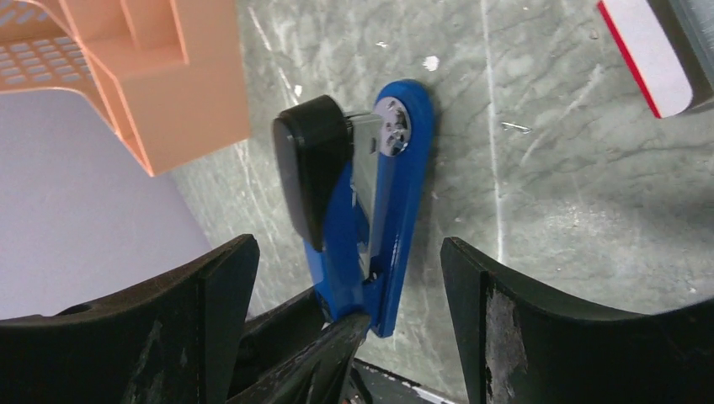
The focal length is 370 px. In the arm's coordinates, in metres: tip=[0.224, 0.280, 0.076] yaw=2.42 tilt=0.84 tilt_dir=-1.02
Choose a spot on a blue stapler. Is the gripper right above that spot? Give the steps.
Blue stapler: at (353, 155)
Where the gripper would land: (448, 182)
Gap right in the picture ~ -0.019 m
Gap up in the picture ~ 0.026 m
Picture right, in the arm's axes = (cos(yaw), sin(yaw)) = (cos(2.42), sin(2.42)) = (-0.751, 0.661)
Picture up, in the arm's axes = (-sin(yaw), cos(yaw)) = (-0.661, -0.751)
Move = gap right * picture right + gap up * picture up = -0.019 * (-0.751, 0.661) + 0.026 * (-0.661, -0.751) = (-0.003, -0.032) m
New position = tip + move = (0.224, 0.280) + (-0.003, -0.032) = (0.221, 0.248) m
Distance to move = sqrt((-0.003)**2 + (-0.032)**2) = 0.032 m
Lined up (within 0.02 m)? 0.032 >= 0.02, so no
